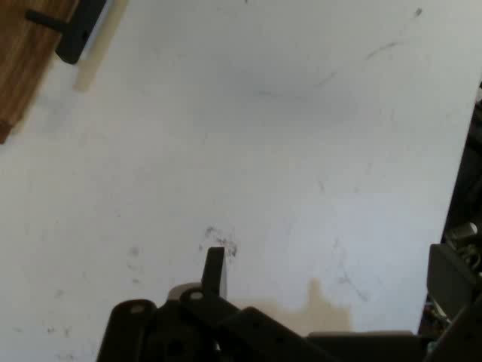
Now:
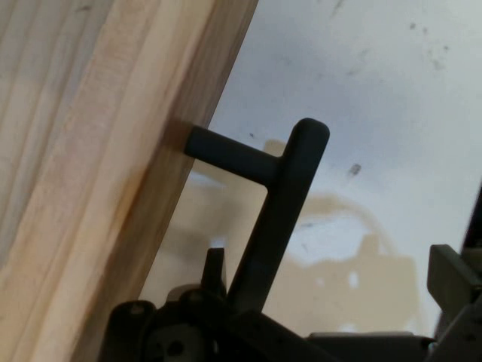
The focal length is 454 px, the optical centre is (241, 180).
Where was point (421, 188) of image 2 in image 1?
[463, 20]
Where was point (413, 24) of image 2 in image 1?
out of view
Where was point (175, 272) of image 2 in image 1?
[316, 71]
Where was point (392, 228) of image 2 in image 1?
[447, 42]
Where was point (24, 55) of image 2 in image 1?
out of view
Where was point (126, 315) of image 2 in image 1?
on the gripper
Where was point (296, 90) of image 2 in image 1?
out of view
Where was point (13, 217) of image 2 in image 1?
[222, 48]
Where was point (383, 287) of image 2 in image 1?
[444, 75]
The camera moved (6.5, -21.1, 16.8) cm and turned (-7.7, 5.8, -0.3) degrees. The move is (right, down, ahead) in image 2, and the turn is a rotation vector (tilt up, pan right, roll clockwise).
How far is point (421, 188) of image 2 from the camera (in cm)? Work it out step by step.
In image 1: (463, 20)
Lens distortion: small
Corrected for the turn = (463, 20) rotated by (7.7, -5.8, 0.3) degrees = (420, -42)
Disparity in y = -42 - 188 = -230 px
Pixels from centre = -42 - 180 = -222 px
Depth = (focal length · move down - pixels from centre · move ahead) / disparity = (454 · (-21.1) - (-222) · 16.8) / (-230) = (-9579.4 - (-3729.6)) / (-230) = -5849.8 / (-230) = 25.4 cm
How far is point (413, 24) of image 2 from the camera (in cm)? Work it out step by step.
In image 1: out of view, so can't triangulate
Depth ≈ 26.5 cm
